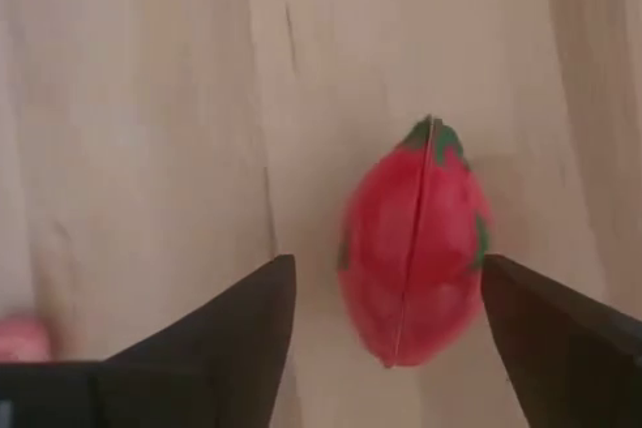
Quick check: width of the red fruit at (414, 259)? A rough figure will do. -> 0.04 metres.
What's the span of the red fruit at (414, 259) along its longest direction? A rough figure will do. -> 0.07 metres.
